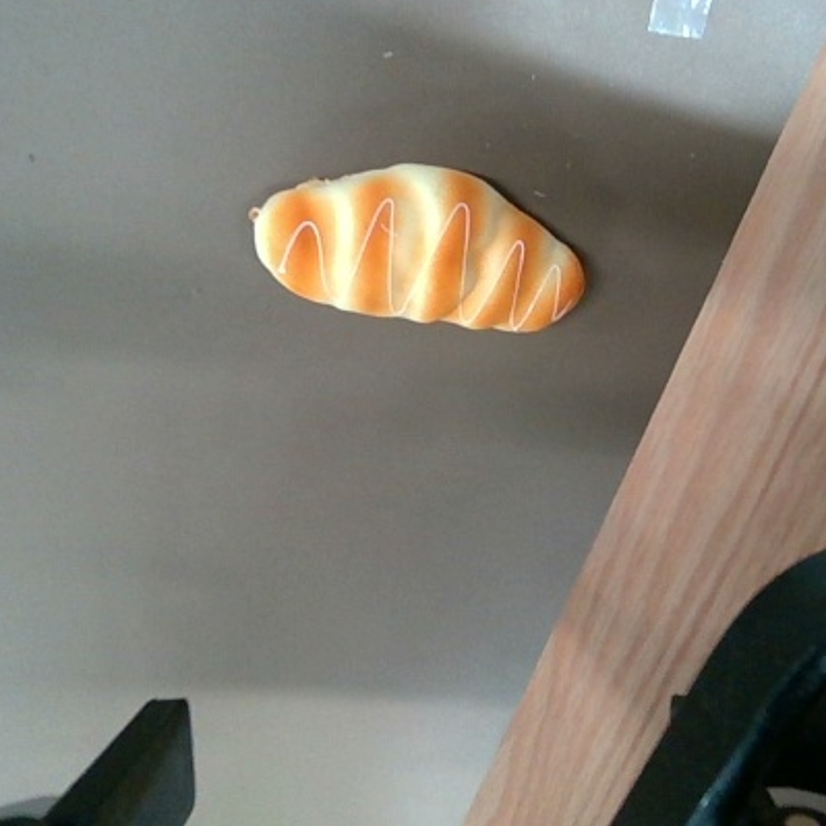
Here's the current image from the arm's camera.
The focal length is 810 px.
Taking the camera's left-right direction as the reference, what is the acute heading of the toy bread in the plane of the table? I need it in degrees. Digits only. 12
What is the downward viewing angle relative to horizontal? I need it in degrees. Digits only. 61
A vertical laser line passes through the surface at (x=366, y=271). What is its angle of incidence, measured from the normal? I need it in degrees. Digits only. 5
